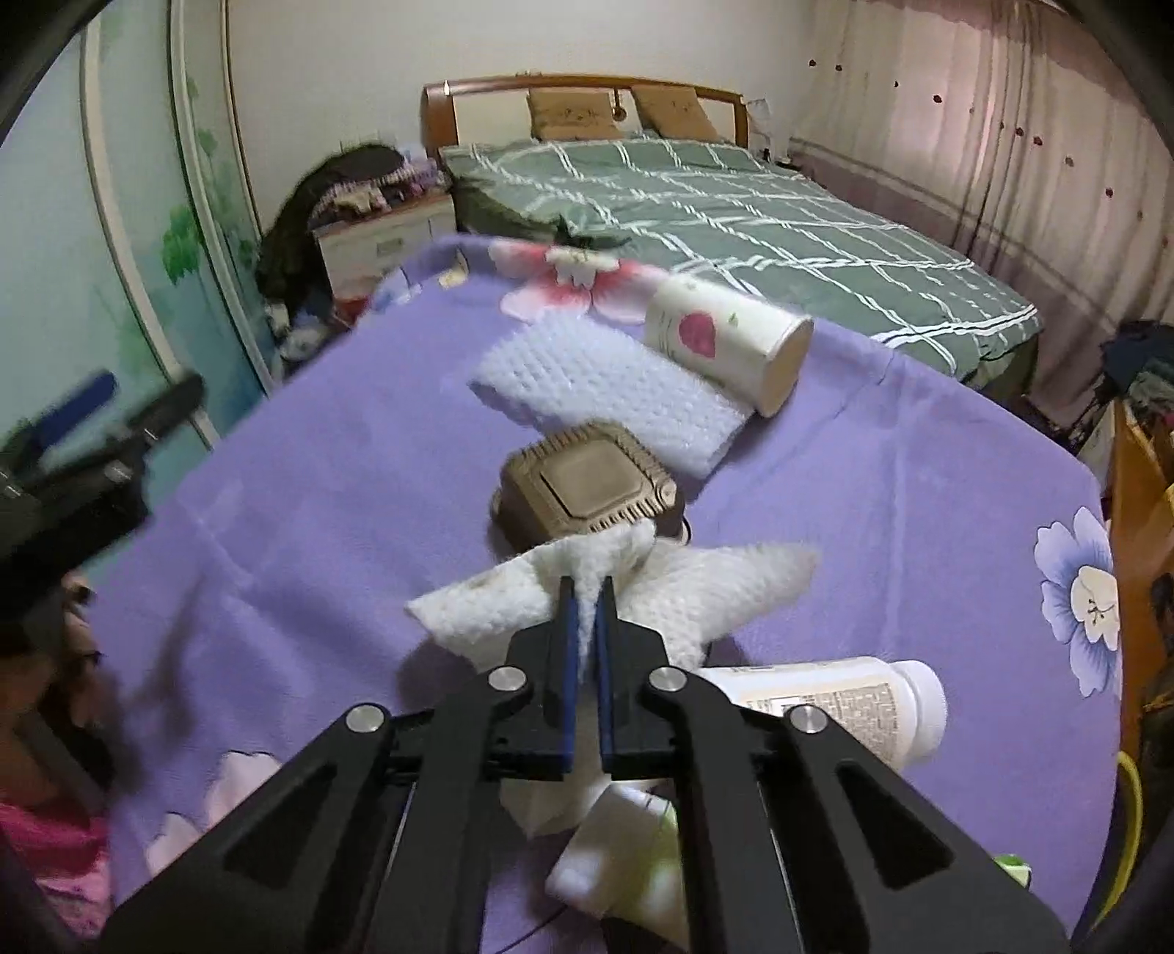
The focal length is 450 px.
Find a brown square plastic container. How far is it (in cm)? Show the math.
Location: (588, 481)
Opposite edges: (496, 492), (671, 477)
Apparent size = √((671 − 496)² + (492 − 477)²) = 176 px
Real size ≈ 7.1 cm
Depth = focal length × real size ÷ apparent size = 450 × 7.1 ÷ 176 = 18.2 cm
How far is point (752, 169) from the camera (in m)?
1.844
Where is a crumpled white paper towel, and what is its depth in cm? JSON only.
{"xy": [705, 588], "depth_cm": 12.7}
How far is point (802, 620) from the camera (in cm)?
16.1
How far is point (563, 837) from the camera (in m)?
0.109
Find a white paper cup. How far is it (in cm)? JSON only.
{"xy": [727, 338], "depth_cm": 21.2}
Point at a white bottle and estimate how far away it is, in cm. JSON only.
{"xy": [844, 701], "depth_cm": 9.6}
